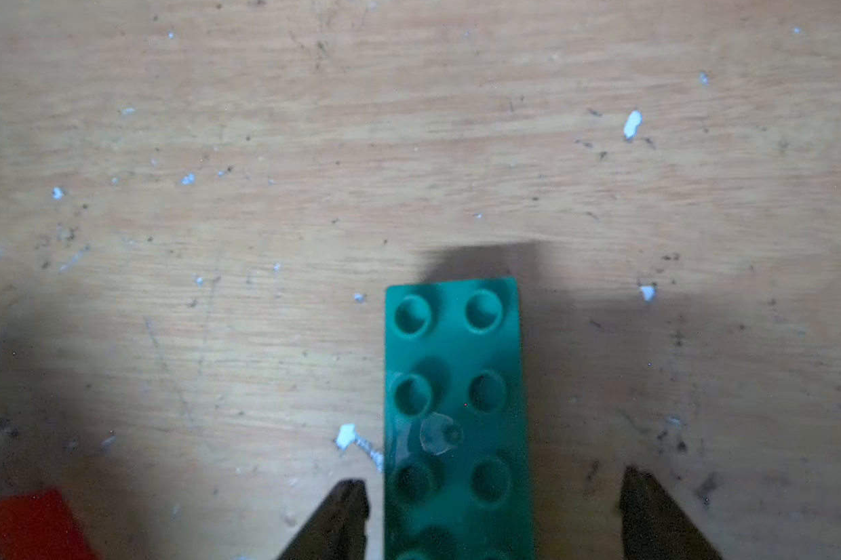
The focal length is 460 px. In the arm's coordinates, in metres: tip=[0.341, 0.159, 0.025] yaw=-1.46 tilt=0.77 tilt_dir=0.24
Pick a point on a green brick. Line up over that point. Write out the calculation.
Green brick: at (458, 444)
Where the gripper would land: (484, 502)
Error right in the image: about -0.004 m
Error up in the image: about 0.011 m
Image right, in the arm's axes = (cos(yaw), sin(yaw)) = (cos(-1.46), sin(-1.46)) = (0.111, -0.994)
Image up, in the arm's axes = (-sin(yaw), cos(yaw)) = (0.994, 0.111)
Move = error right * image right + error up * image up = -0.004 * (0.111, -0.994) + 0.011 * (0.994, 0.111) = (0.010, 0.005) m
Target = tip + move = (0.341, 0.159) + (0.010, 0.005) = (0.351, 0.164) m
Length of the move = sqrt(0.010^2 + 0.005^2) = 0.011 m
Lined up before the move (within 0.02 m)? 0.011 < 0.02, so yes
